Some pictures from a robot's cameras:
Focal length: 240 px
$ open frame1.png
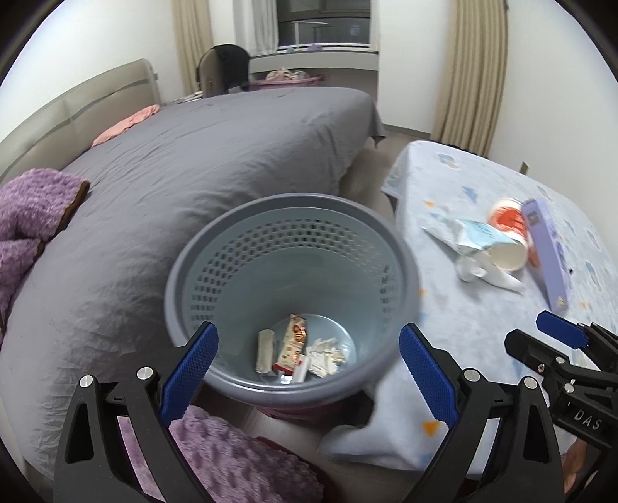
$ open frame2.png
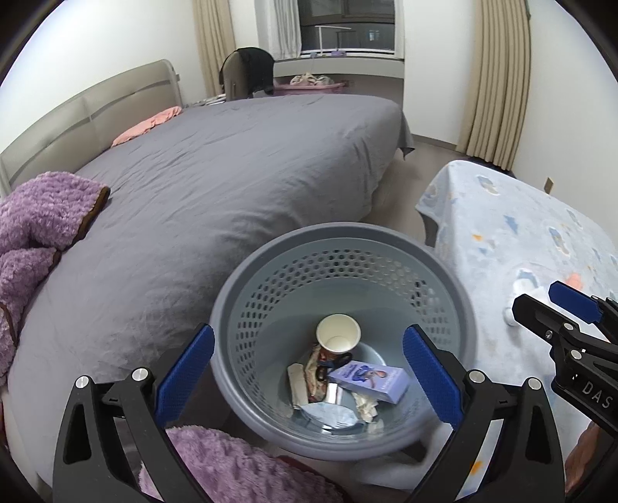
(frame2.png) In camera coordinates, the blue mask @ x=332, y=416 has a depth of thirty-one centimetres.
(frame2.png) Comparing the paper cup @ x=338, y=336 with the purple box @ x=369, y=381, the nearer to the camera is the purple box.
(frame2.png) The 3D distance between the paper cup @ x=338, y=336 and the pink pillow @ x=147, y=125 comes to two hundred centimetres.
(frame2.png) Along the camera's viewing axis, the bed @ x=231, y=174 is forty-two centimetres out.
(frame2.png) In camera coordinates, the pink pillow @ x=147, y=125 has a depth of one hundred thirty-two centimetres.
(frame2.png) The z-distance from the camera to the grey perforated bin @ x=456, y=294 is twenty-one centimetres.
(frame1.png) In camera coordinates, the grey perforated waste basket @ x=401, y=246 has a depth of twenty-four centimetres.
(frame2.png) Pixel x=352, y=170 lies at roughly fifty-nine centimetres from the camera.
